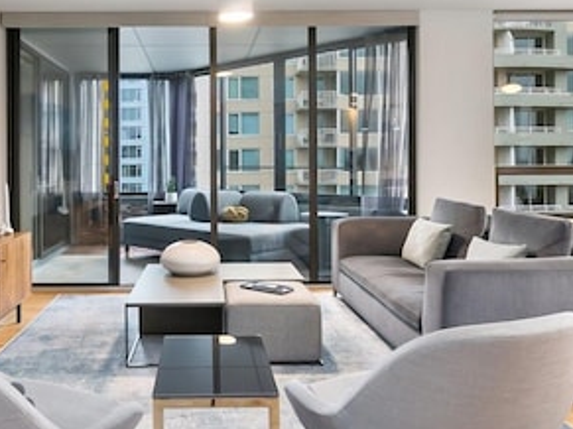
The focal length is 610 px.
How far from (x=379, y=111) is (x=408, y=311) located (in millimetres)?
2773

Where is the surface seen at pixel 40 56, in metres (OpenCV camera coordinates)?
(-2.23, -1.43, 5.22)

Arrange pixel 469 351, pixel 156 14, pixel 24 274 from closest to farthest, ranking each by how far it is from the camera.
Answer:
pixel 469 351, pixel 24 274, pixel 156 14

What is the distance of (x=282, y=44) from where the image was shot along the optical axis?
5482 mm

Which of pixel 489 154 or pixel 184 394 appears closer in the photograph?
pixel 184 394

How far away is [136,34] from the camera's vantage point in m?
5.28

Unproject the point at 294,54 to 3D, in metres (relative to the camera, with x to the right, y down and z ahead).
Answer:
(0.05, -1.46, 5.52)

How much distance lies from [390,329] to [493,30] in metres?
3.23

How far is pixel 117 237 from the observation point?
5365 millimetres

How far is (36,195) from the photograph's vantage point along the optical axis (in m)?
5.31

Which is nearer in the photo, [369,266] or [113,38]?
[369,266]

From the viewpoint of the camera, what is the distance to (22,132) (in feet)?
17.0

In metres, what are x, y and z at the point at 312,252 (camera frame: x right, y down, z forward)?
(0.20, 0.33, 5.62)

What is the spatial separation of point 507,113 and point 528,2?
94cm

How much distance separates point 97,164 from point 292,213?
184cm

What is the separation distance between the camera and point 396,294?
11.4 feet

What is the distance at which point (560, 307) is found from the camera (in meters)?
2.93

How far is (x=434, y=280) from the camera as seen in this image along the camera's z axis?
290cm

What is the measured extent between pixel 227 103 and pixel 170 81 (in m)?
0.74

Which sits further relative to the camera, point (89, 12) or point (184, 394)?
point (89, 12)

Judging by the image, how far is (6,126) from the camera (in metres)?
5.11

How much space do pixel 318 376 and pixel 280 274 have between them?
0.82 m

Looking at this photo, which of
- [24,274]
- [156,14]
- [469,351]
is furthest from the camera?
[156,14]
